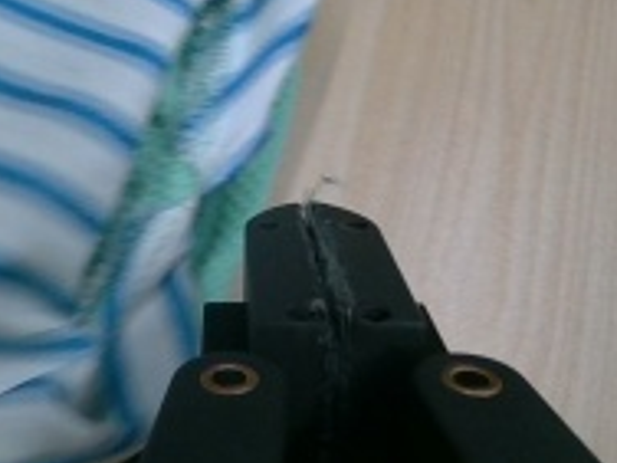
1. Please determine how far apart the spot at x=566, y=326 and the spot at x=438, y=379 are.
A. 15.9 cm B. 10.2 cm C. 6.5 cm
B. 10.2 cm
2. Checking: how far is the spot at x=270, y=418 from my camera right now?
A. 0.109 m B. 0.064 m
B. 0.064 m
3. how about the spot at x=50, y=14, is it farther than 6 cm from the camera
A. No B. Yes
B. Yes
